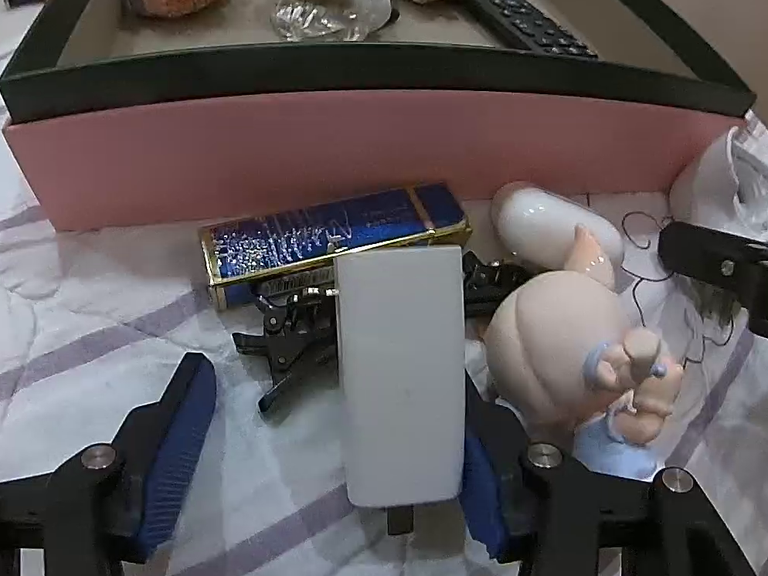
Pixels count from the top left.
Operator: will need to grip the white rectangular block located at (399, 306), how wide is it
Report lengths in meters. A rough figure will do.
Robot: 0.02m
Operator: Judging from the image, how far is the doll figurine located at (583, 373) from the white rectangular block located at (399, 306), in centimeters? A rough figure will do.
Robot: 5cm
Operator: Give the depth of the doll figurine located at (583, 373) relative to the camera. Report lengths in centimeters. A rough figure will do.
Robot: 9cm
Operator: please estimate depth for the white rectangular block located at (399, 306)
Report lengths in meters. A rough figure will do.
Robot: 0.08m
